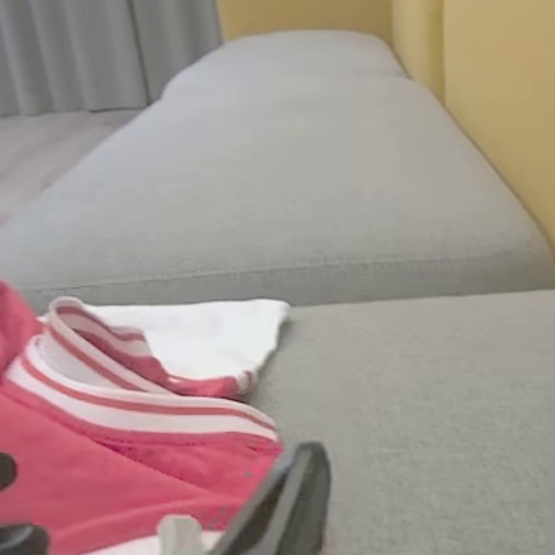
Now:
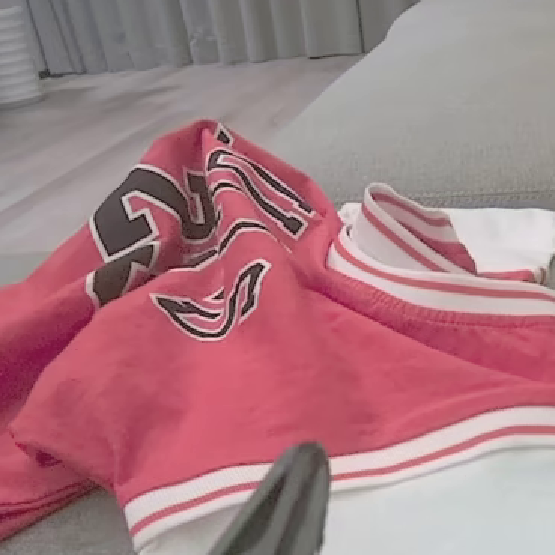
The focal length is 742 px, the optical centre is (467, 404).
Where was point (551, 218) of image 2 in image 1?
[277, 310]
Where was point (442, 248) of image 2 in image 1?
[133, 363]
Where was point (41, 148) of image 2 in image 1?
out of view
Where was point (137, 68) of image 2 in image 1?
out of view
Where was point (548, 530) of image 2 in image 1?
out of view
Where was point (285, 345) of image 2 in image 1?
out of view
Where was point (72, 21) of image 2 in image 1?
out of view
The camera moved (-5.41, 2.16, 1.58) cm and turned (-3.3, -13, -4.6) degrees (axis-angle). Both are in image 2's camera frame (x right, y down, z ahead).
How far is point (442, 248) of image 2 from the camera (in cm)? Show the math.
In image 1: (133, 363)
Lens distortion: small
Corrected for the turn = (133, 363) rotated by (3.3, 13, 4.6) degrees = (324, 306)
Disparity in x = 324 − 442 = -118 px
Pixels from centre = 324 − 467 = -143 px
Depth = (focal length × move right − pixels from centre × move ahead) / disparity = (742 × (-5.41) − (-143) × 1.58) / (-118) = (-4014.22 − (-225.94)) / (-118) = -3788.28 / (-118) = 32.1 cm
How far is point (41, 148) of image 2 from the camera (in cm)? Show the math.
In image 1: out of view, so can't triangulate
Depth by eye ≈ 238.3 cm
